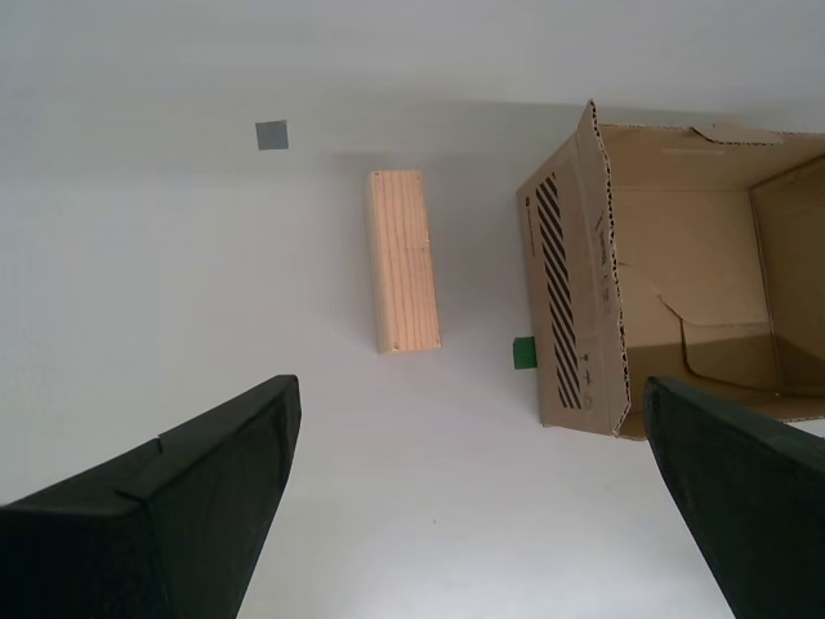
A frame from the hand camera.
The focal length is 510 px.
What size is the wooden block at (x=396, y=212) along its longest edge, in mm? 124 mm.
